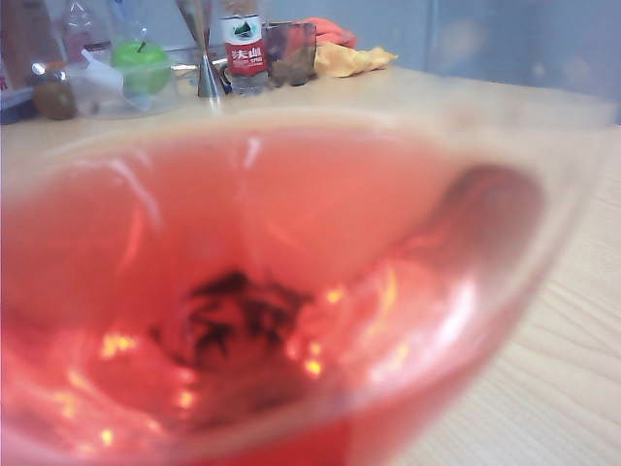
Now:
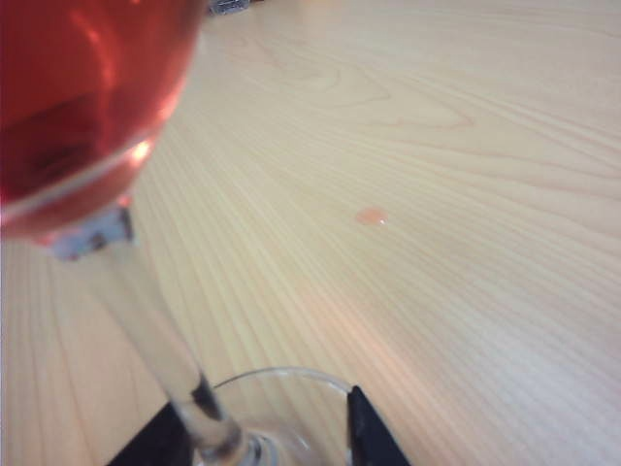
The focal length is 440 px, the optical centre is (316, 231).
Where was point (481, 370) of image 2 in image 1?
out of view
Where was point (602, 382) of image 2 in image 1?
out of view
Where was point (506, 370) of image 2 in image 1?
out of view
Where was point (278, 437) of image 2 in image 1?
out of view
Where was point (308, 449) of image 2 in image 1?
out of view
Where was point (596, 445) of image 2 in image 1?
out of view
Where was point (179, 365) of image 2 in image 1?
out of view
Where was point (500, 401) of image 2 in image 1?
out of view
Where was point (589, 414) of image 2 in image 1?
out of view
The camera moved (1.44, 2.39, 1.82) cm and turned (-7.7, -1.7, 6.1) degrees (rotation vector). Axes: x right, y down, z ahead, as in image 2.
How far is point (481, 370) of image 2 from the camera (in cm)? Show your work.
In image 1: out of view, so can't triangulate
Depth by eye: about 12.6 cm
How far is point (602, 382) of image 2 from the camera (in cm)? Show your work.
In image 1: out of view, so can't triangulate
Depth by eye: about 11.6 cm
